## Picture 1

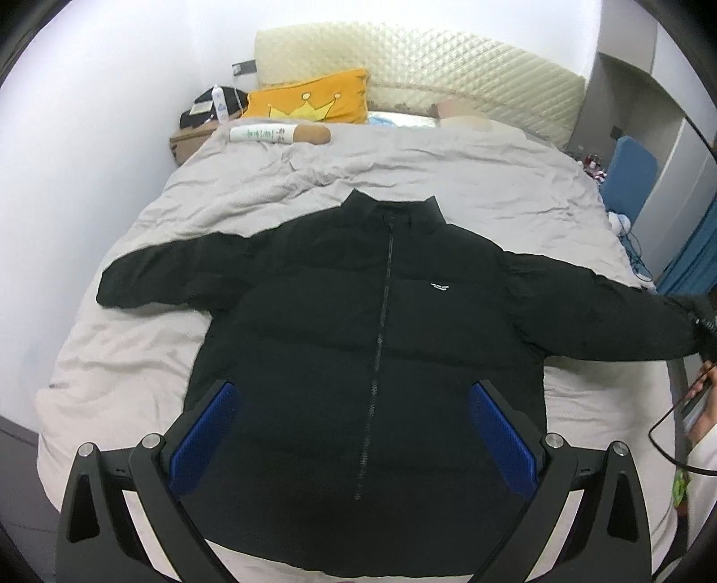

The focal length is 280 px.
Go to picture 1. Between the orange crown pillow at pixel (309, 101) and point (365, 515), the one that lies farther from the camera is the orange crown pillow at pixel (309, 101).
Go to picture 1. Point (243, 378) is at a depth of 396 millimetres.
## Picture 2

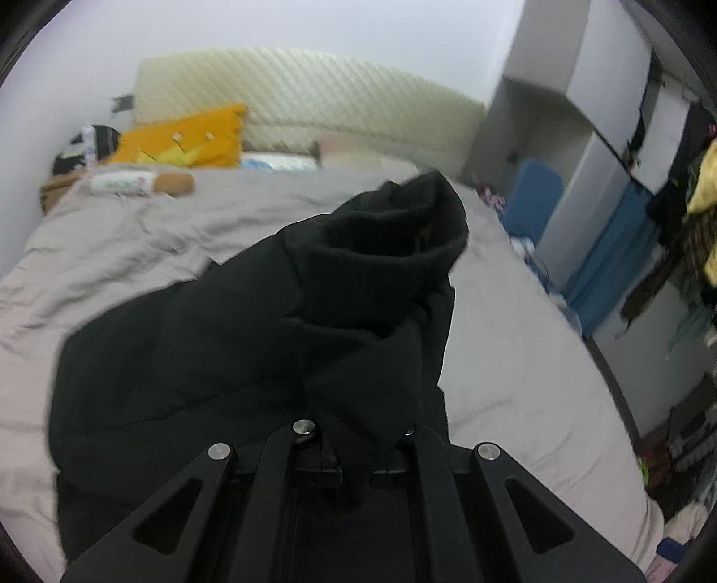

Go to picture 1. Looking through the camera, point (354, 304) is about 485 millimetres away.
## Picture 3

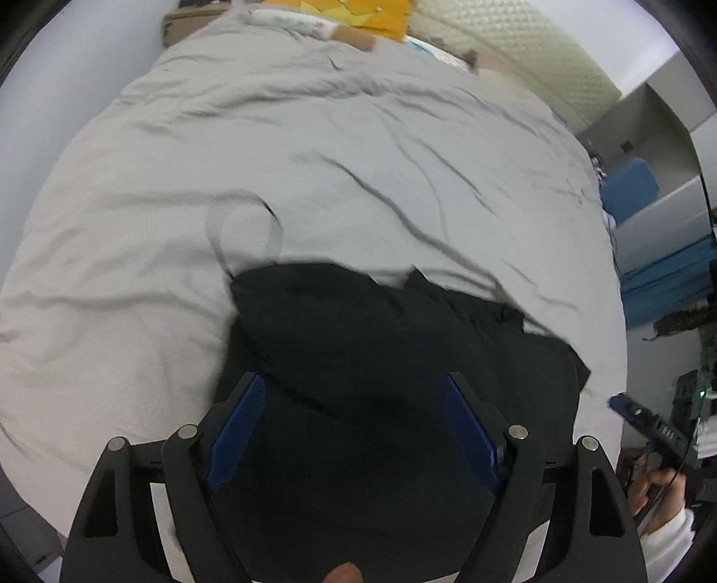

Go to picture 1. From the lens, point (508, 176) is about 834 millimetres away.
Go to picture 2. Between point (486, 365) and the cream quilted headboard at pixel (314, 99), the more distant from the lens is the cream quilted headboard at pixel (314, 99).
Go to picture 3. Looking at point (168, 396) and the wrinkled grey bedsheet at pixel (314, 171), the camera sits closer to point (168, 396).
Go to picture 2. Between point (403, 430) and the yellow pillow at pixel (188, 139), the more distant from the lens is the yellow pillow at pixel (188, 139).
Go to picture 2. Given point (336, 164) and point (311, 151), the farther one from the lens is point (311, 151).
